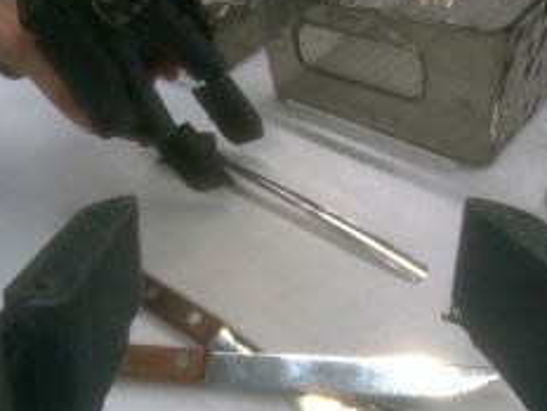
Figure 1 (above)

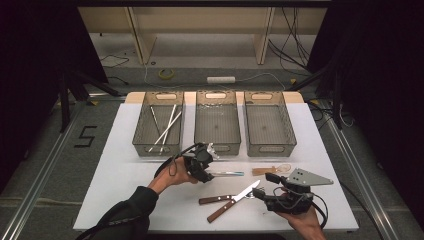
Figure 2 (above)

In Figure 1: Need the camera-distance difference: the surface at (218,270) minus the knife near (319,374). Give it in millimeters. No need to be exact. 51 millimetres.
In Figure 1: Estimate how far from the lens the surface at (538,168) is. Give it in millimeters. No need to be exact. 260 millimetres.
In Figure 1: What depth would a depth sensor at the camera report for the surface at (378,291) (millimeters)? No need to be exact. 224 millimetres.
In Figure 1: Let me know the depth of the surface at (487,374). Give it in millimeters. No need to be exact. 189 millimetres.
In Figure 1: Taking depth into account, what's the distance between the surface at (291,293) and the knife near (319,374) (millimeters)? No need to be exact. 43 millimetres.
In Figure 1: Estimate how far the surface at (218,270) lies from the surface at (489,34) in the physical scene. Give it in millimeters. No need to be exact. 158 millimetres.
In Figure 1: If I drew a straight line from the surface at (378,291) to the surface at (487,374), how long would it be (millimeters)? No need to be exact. 53 millimetres.
